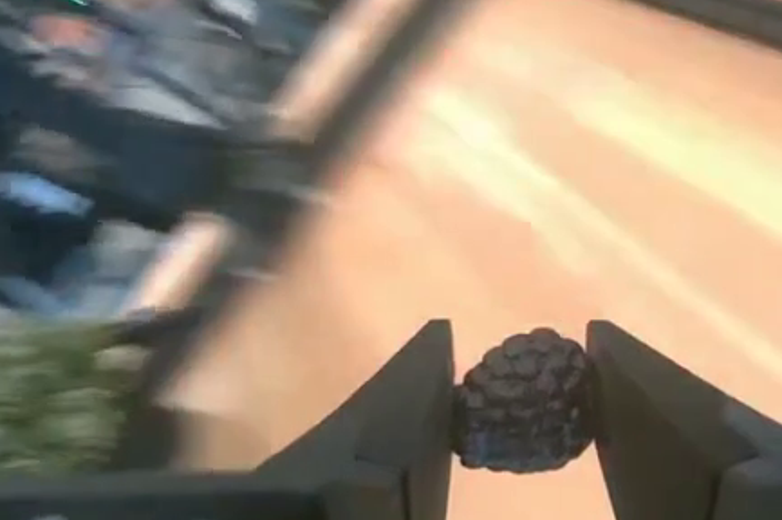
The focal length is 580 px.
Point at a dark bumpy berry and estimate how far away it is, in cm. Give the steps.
Position in the image: (522, 430)
Edge pixels: (522, 334), (522, 472)
Apparent size = 472 - 334 = 138 px
Real size ≈ 2.2 cm
Depth = focal length · real size / apparent size = 580 · 2.2 / 138 = 9.2 cm
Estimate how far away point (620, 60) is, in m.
0.439
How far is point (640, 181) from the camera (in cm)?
38.7
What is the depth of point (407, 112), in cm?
59.1
